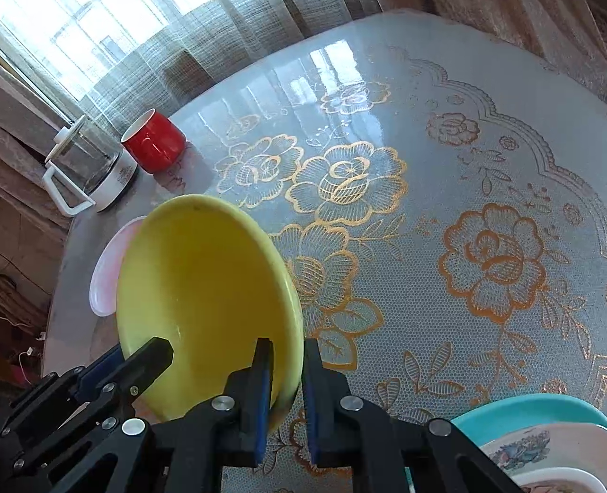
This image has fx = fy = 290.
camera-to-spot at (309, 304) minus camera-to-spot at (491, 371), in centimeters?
7.4 cm

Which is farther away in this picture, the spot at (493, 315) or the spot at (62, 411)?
the spot at (493, 315)

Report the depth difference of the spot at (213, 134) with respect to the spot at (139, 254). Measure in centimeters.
28.8 cm

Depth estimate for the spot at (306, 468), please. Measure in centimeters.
14.8 cm

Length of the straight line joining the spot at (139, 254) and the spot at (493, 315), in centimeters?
22.0 cm

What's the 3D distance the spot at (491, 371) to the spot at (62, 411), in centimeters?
22.4 cm

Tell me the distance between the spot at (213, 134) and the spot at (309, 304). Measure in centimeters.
35.0 cm

